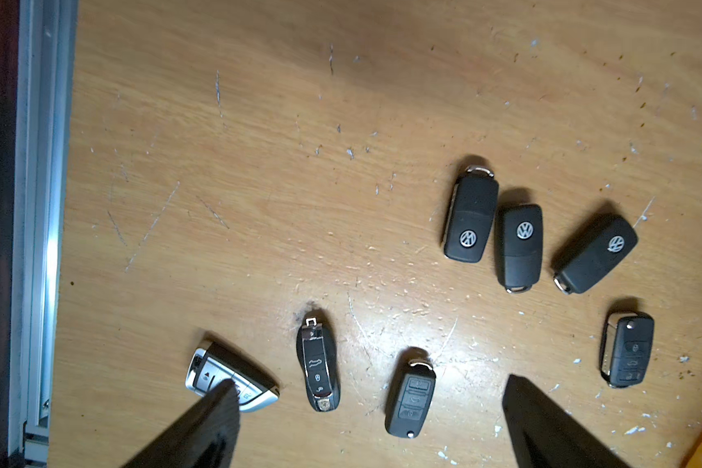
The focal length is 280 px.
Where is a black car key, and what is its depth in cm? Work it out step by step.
Position in the image: (608, 240)
Edges: (578, 239), (609, 271)
Size in the image = sqrt((609 - 578)^2 + (271 - 239)^2) = 45 px
Real size: about 3.4 cm
Distance from the camera = focal length * real size / size in the image = 280 * 3.4 / 45 = 21.2 cm
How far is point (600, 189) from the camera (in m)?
0.225
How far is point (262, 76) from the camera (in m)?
0.199
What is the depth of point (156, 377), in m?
0.241
